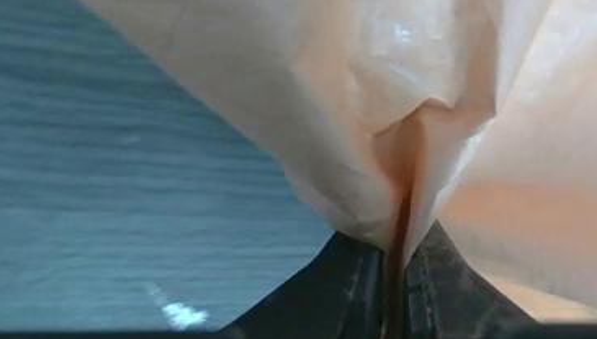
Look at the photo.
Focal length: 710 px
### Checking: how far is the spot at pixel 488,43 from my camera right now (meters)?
0.166m

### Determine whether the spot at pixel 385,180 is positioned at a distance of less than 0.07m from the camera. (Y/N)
N

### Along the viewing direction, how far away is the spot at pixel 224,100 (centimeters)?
15.8cm

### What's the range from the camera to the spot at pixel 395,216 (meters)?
0.129m

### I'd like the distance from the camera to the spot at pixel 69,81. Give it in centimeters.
14.9cm

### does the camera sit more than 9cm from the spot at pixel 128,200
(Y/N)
Y

